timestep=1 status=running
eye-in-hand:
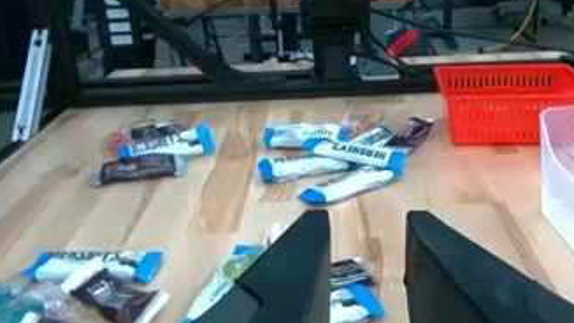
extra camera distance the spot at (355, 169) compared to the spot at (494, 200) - 8 cm.
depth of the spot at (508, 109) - 55 cm.
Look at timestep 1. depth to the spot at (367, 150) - 54 cm.
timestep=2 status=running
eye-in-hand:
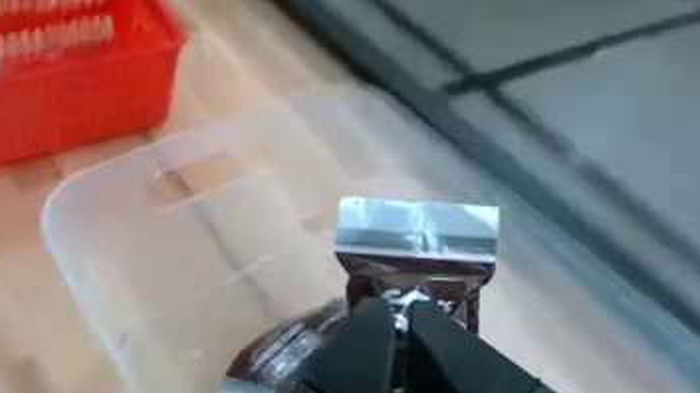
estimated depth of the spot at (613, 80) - 205 cm.
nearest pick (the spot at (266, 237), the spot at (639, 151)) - The spot at (266, 237).
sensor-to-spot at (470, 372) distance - 8 cm.
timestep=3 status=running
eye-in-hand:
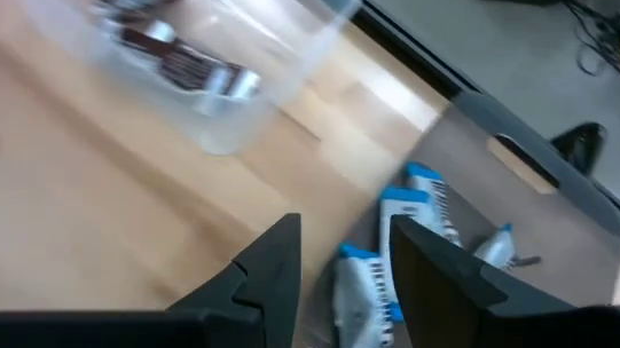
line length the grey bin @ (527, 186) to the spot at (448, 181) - 6 cm.
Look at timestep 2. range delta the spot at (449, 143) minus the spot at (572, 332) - 8 cm.
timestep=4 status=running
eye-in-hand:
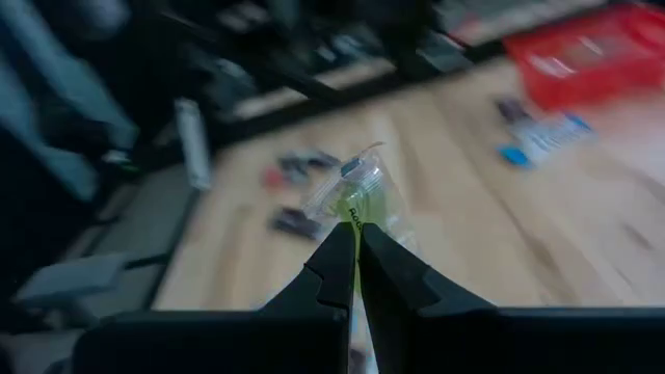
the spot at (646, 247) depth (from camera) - 24 cm.
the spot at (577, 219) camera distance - 28 cm.
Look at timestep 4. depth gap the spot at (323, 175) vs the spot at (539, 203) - 15 cm.
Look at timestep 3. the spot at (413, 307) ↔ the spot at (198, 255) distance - 17 cm.
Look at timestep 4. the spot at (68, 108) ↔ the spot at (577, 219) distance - 75 cm.
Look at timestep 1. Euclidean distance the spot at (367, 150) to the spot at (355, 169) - 2 cm.
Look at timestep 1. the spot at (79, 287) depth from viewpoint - 39 cm.
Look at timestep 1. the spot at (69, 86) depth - 77 cm.
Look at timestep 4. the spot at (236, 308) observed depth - 33 cm.
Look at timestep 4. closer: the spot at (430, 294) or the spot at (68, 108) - The spot at (430, 294).
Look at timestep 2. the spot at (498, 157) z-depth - 35 cm.
